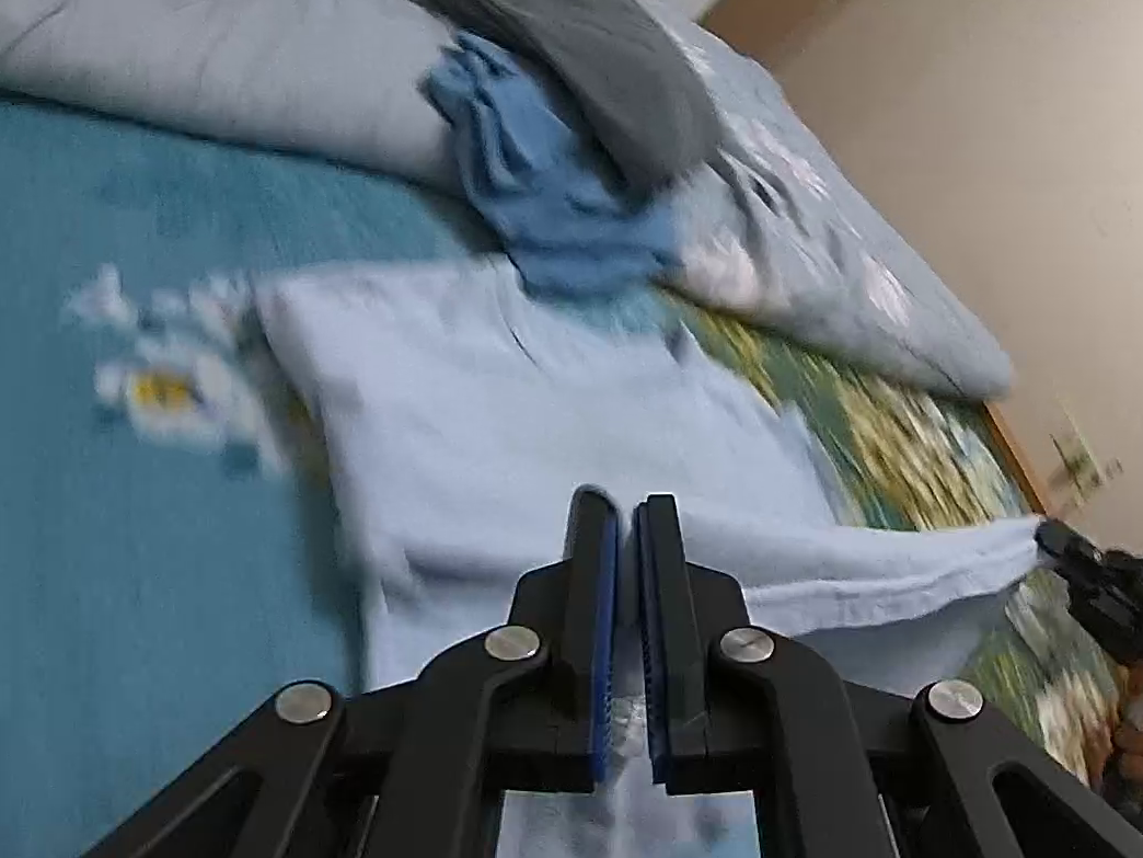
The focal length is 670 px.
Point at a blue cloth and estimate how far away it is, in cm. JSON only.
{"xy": [537, 172], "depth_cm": 40.4}
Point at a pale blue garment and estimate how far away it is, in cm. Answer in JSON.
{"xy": [470, 404], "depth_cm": 29.8}
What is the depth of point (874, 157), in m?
2.507
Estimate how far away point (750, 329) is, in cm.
58.9
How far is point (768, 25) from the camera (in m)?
2.940
